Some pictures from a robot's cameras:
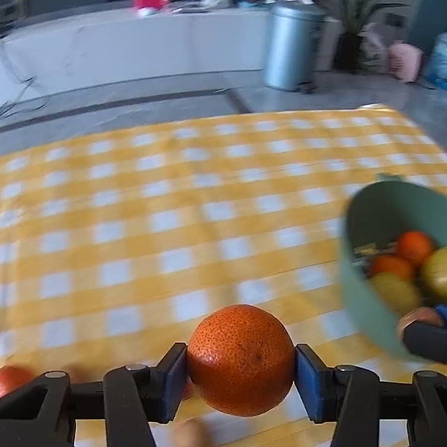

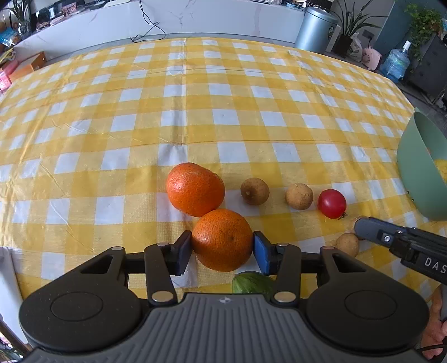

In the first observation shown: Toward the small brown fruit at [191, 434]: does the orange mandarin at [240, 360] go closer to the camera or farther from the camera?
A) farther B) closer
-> A
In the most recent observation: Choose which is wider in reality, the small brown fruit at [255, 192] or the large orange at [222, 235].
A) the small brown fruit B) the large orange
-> B
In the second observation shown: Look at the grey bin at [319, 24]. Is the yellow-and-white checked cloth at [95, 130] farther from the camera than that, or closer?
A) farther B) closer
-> B
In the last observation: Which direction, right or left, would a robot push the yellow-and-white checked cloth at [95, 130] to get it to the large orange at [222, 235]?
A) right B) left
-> A
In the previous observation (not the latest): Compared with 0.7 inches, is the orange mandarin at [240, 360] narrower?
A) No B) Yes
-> A
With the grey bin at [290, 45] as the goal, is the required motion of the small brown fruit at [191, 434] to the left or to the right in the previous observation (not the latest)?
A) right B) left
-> A
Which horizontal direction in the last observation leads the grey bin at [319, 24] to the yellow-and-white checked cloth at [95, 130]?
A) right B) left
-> B
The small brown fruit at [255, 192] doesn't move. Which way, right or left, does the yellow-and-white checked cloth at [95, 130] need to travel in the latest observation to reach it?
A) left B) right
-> B
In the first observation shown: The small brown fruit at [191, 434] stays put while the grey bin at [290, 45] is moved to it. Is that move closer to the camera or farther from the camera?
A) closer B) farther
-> A
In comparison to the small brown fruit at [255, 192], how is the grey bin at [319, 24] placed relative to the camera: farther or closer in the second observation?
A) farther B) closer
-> A
